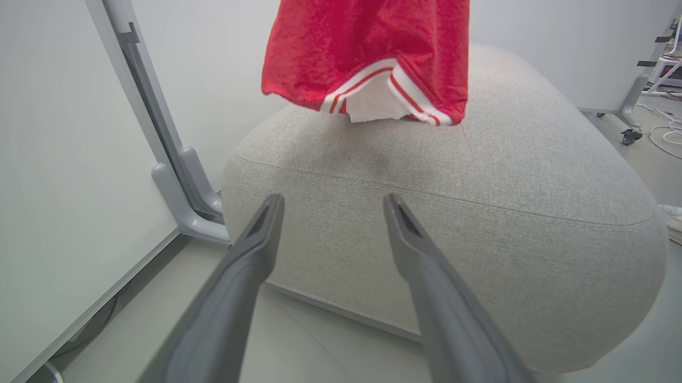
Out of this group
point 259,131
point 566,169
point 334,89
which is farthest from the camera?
point 259,131

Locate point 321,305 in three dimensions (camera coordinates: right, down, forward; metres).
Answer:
(-0.034, 0.215, 0.455)

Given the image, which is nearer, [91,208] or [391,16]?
[391,16]

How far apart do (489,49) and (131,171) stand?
1.019 meters

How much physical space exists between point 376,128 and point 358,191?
103 millimetres

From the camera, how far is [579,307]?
244mm

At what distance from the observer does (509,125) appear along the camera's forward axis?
0.334 m

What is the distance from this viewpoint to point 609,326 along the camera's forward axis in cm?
24.7

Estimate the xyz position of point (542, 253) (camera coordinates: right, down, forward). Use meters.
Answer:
(0.191, 0.068, 0.242)

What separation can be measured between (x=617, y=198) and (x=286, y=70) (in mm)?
335

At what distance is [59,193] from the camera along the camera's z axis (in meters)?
0.400

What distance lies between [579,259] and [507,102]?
250mm

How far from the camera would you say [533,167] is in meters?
0.272

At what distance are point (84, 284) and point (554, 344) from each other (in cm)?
72.4

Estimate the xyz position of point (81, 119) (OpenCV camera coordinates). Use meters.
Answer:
(-0.431, -0.105, 0.413)

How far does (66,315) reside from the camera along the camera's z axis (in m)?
0.427

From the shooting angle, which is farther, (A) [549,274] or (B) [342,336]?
(B) [342,336]

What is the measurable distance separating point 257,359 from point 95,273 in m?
0.342

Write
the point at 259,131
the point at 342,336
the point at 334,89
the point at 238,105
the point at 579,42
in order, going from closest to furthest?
1. the point at 334,89
2. the point at 259,131
3. the point at 342,336
4. the point at 238,105
5. the point at 579,42

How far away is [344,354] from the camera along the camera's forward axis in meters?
0.460

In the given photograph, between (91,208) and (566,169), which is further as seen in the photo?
(91,208)

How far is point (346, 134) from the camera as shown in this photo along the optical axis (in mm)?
354

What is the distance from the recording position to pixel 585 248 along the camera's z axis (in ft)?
0.760
